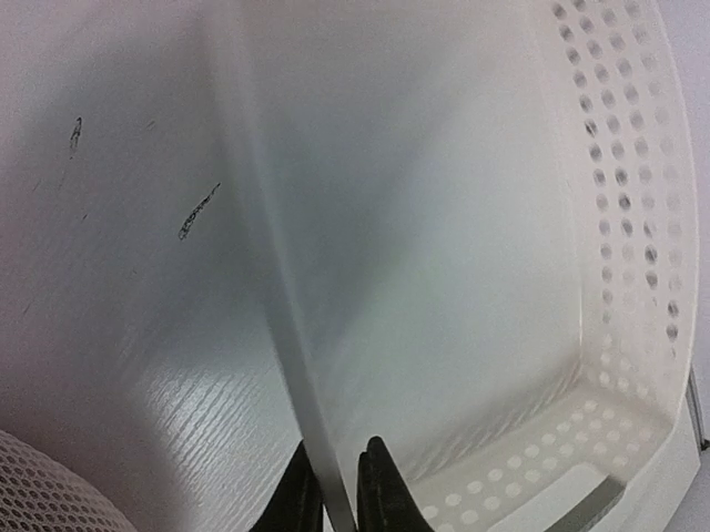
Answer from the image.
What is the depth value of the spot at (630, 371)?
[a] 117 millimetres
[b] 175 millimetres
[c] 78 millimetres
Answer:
b
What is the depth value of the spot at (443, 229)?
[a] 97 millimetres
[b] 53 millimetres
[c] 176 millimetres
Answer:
c
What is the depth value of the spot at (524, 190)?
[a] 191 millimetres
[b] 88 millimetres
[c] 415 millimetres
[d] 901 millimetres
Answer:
a
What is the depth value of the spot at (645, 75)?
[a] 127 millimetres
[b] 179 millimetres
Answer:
a
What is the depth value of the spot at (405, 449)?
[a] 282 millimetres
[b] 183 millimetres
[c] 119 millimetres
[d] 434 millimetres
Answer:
b
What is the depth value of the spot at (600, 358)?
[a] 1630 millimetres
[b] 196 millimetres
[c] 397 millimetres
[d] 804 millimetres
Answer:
b
